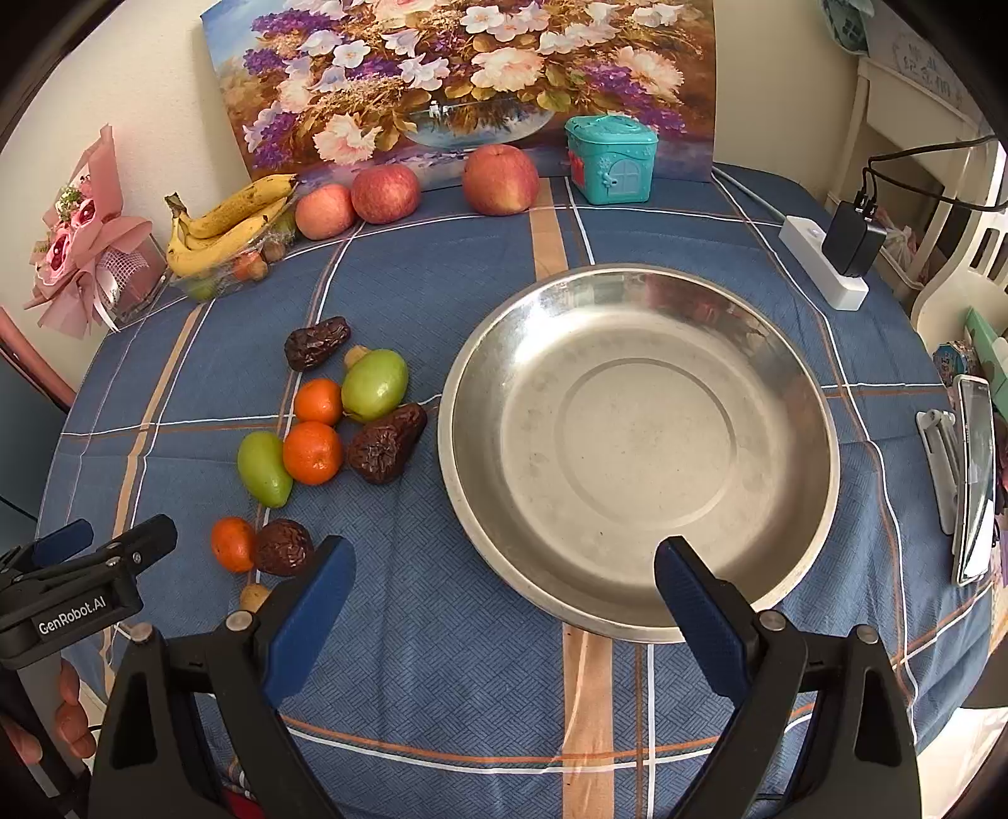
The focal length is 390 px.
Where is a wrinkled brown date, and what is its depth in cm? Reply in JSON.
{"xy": [379, 450], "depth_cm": 20.9}
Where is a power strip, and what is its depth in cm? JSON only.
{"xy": [803, 237], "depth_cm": 26.1}
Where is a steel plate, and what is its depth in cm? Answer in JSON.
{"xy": [621, 407], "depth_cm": 23.1}
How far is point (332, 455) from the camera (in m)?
0.22
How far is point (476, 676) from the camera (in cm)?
16.8
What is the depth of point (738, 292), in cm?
25.2
